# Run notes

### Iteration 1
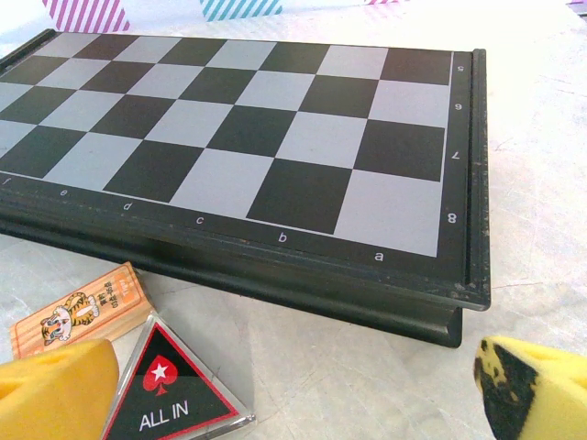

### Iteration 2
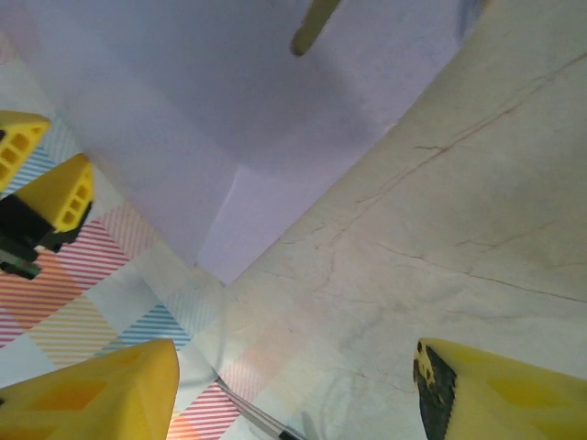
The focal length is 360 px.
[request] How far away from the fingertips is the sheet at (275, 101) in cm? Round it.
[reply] 8
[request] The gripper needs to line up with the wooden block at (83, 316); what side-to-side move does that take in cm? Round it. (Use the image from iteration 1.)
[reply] left by 10
